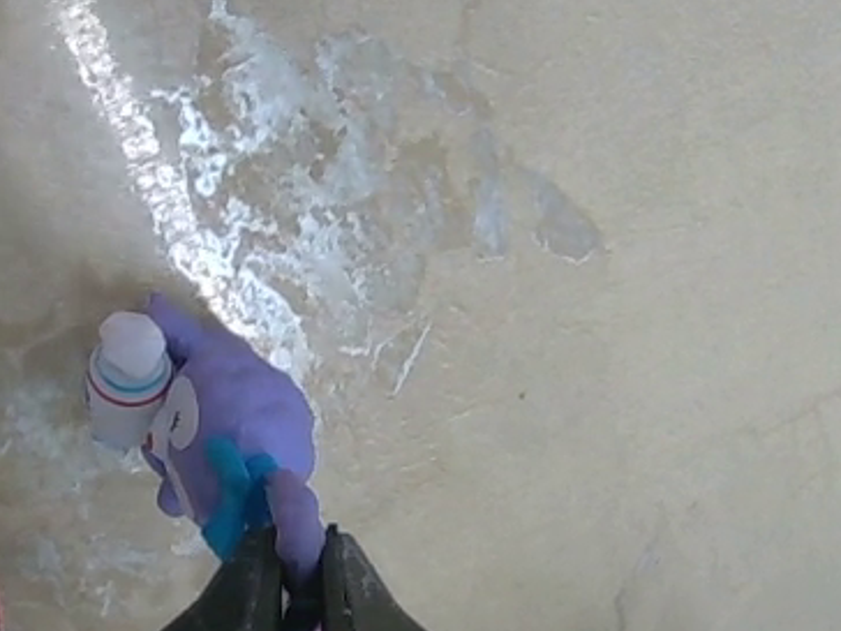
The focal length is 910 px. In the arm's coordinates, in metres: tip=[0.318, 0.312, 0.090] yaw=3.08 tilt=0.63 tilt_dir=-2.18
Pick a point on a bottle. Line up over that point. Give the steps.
Bottle: pixel (130, 370)
Where the gripper would land: (188, 401)
Gap right in the image ≈ -0.019 m
Gap up in the image ≈ 0.019 m
Image right, in the arm's axes = (cos(yaw), sin(yaw)) = (cos(3.08), sin(3.08)) = (-0.998, 0.062)
Image up, in the arm's axes = (-sin(yaw), cos(yaw)) = (-0.062, -0.998)
Move = gap right × image right + gap up × image up = -0.019 × (-0.998, 0.062) + 0.019 × (-0.062, -0.998) = (0.018, -0.020) m
Target = tip + move = (0.318, 0.312) + (0.018, -0.020) = (0.336, 0.292) m
Distance to move = √(0.018² + (-0.020)²) = 0.027 m
Lined up before moving (within 0.02 m)? 0.027 ≥ 0.02, so no
